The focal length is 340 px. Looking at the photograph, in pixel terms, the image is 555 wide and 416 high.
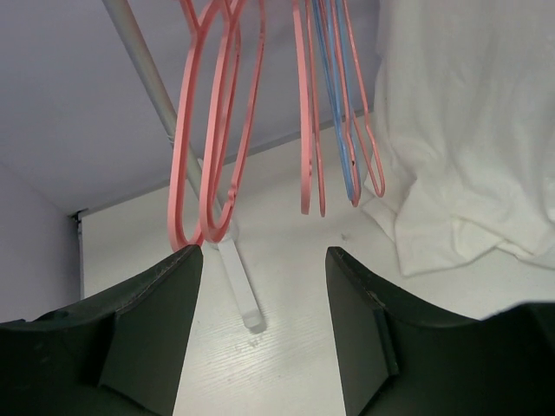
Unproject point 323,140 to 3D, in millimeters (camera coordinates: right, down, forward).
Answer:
(106, -155, 725)

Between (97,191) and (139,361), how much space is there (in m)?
0.721

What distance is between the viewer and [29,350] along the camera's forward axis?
0.048 m

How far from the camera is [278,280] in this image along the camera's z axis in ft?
1.894

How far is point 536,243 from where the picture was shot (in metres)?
0.541

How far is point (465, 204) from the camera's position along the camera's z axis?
59.6 cm

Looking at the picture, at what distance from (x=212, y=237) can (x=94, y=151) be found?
46.0 cm

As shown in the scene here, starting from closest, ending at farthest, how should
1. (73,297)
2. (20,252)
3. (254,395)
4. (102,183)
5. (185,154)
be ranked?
(185,154) → (254,395) → (20,252) → (73,297) → (102,183)

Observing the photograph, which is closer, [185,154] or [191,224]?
[185,154]

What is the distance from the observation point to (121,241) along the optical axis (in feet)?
2.196

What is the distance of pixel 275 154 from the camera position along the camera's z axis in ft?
2.382

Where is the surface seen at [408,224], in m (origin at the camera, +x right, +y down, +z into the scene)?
(0.236, 0.019, 0.593)

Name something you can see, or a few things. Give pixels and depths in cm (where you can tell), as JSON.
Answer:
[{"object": "t-shirt", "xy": [469, 130], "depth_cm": 60.4}, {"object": "pink hangers", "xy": [217, 130]}]

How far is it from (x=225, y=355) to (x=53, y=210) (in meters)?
0.470

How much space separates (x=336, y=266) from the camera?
125 mm

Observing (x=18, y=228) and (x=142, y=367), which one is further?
(x=18, y=228)

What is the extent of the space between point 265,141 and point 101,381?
71.9cm

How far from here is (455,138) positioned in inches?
24.59
